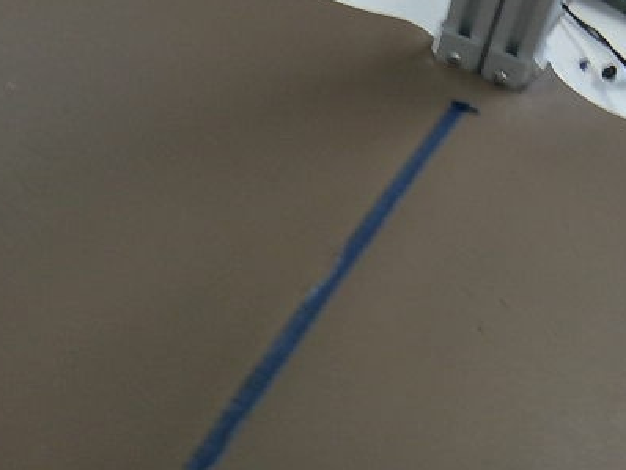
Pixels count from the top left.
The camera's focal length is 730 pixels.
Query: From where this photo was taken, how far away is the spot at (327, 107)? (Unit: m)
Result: Approximately 0.436 metres.
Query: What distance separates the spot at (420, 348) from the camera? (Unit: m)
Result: Approximately 0.323 metres.
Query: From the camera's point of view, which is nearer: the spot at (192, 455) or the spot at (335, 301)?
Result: The spot at (192, 455).
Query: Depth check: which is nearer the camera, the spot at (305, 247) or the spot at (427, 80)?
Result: The spot at (305, 247).
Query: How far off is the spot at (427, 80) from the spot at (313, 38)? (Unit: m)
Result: Approximately 0.081 metres.
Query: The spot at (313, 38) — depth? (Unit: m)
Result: Approximately 0.485 metres.
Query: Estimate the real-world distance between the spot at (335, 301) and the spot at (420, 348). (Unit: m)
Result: Approximately 0.045 metres.
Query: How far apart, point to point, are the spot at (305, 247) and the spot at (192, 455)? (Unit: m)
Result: Approximately 0.119 metres.
